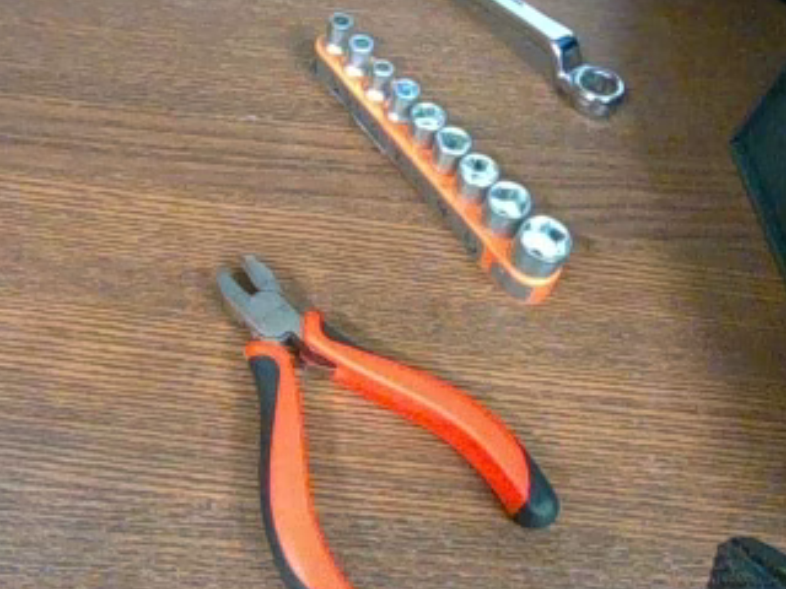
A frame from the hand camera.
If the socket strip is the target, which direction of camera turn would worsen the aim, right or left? left
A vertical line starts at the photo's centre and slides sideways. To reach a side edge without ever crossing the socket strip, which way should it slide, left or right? left
